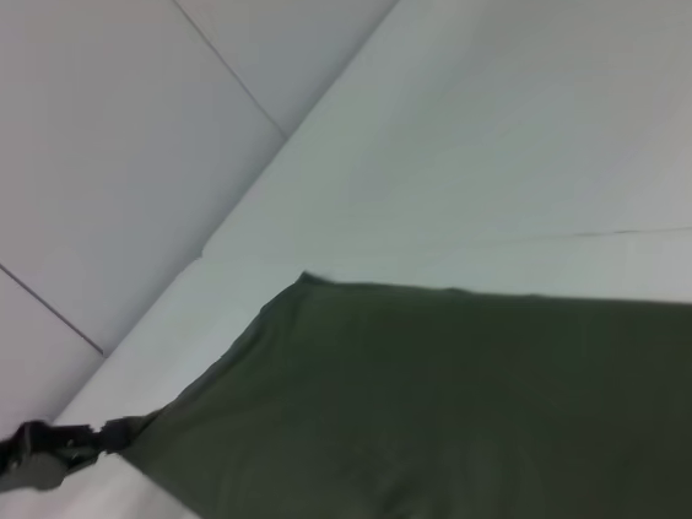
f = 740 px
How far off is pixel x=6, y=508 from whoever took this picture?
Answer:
About 30.2 in
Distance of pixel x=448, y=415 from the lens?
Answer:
About 17.7 in
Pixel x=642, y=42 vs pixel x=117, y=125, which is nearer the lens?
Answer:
Pixel x=642, y=42
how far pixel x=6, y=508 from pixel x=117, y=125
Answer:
About 17.5 in
